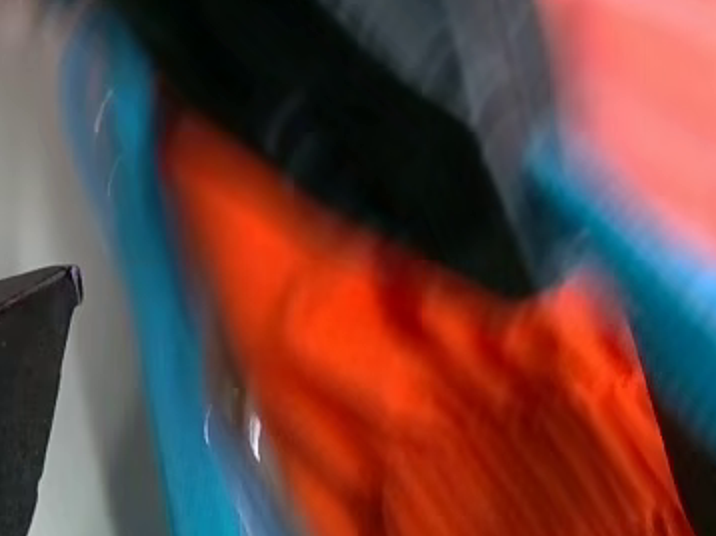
Operator: I'd like the distance from the camera to the surface at 101,419.
A: 20.9 cm B: 59.8 cm C: 35.4 cm D: 12.4 cm
Robot: D
Operator: What's the distance from my viewpoint to the surface at 677,449?
A: 11.9 cm B: 8.2 cm
Robot: B
Operator: So how far away from us is the surface at 9,373 in this picture?
A: 54.2 cm B: 28.3 cm C: 7.7 cm D: 14.8 cm
Robot: C
